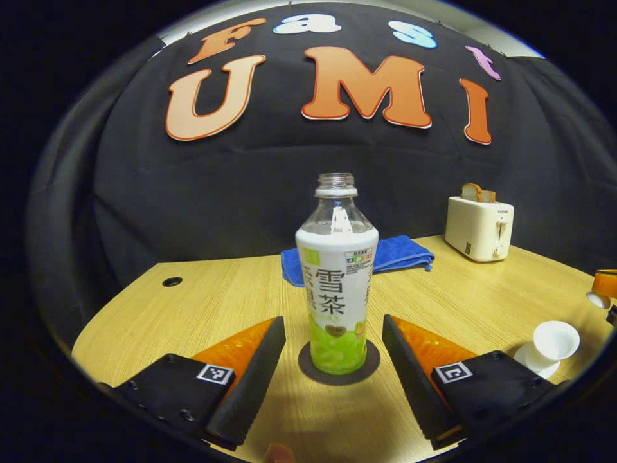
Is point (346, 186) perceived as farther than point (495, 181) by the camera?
No

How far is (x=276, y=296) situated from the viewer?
193mm

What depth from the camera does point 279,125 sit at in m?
0.25

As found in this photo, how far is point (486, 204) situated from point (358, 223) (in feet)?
0.85

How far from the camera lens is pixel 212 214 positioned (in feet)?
0.91

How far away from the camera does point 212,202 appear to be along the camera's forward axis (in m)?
0.27

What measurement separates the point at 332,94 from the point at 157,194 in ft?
1.02

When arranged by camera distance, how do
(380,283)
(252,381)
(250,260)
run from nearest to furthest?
(252,381) < (380,283) < (250,260)

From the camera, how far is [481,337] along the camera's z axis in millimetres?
93

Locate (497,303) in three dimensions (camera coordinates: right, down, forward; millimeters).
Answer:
(181, 80, 123)

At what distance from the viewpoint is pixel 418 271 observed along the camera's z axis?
220 mm

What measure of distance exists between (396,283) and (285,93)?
1.045 ft

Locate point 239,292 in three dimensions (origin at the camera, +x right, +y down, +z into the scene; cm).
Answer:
(-7.5, 7.2, 20.2)

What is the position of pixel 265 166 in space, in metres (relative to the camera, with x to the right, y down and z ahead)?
(-0.060, -0.101, 0.264)

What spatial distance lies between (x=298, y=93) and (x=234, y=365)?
1.096 ft

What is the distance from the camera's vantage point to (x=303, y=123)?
0.814ft

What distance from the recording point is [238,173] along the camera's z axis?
0.26 m

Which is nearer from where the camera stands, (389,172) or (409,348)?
(409,348)

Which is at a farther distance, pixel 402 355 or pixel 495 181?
pixel 495 181

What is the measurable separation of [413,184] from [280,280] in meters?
0.26

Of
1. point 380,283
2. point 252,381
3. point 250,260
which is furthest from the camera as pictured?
point 250,260

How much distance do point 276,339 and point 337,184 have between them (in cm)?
10.7

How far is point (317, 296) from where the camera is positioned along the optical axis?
0.08 metres
